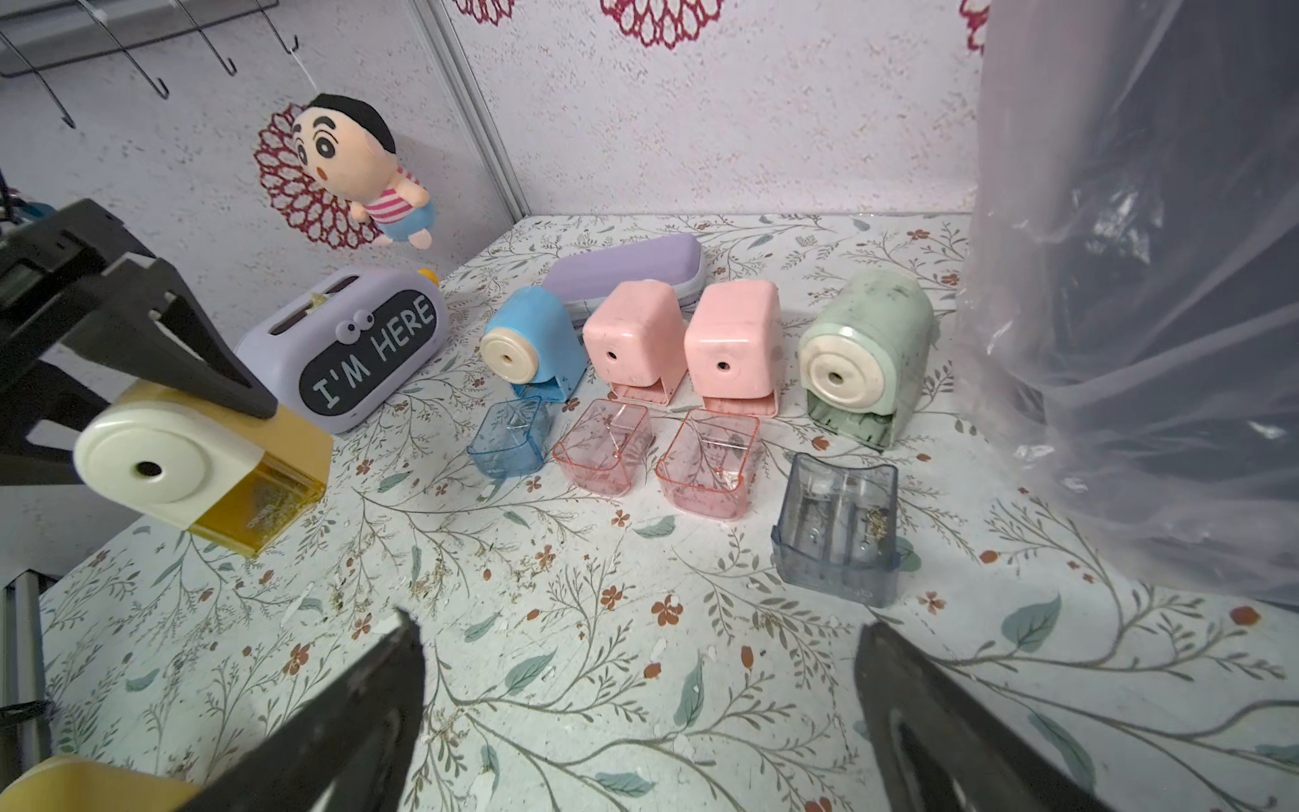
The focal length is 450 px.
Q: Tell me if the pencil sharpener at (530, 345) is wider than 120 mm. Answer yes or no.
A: No
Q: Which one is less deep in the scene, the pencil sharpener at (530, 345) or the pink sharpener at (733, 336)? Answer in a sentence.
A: The pink sharpener is closer.
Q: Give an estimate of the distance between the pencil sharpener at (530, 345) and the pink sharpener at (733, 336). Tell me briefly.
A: 165 mm or so.
